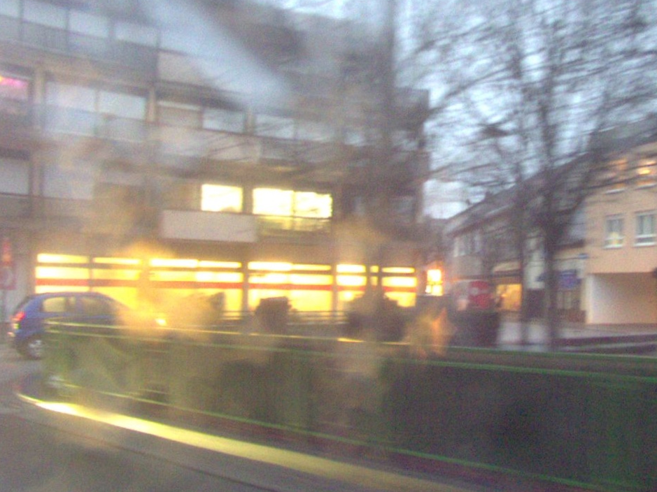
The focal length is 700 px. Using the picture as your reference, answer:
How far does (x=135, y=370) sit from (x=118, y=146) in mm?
19012

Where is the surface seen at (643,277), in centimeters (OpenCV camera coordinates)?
(1654, 161, 3518)

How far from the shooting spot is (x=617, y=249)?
33.2 meters

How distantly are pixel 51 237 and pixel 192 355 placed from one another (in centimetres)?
2072

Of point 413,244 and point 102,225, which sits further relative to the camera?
point 413,244

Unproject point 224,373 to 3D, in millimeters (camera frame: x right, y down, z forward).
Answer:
(-1039, 1276, 7242)

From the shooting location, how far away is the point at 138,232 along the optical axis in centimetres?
2628

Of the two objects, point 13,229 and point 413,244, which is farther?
point 413,244

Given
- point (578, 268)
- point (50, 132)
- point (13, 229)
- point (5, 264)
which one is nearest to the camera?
point (5, 264)

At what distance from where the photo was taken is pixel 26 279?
85.6 feet

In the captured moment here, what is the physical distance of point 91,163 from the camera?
1069 inches

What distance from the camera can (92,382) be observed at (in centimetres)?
1111

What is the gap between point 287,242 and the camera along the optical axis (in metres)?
28.4

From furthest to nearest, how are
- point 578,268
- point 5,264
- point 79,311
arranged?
point 578,268
point 5,264
point 79,311

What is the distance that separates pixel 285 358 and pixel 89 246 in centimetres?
2243

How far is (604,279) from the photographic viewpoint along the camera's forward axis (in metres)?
35.0

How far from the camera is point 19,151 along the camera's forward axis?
26.0 metres

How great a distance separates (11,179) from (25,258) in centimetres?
273

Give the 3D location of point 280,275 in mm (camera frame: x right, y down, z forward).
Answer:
(-1990, 1243, 30234)

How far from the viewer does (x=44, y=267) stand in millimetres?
26487

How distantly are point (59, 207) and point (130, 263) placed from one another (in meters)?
3.22

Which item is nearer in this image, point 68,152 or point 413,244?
point 68,152

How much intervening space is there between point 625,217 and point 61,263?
81.8 ft
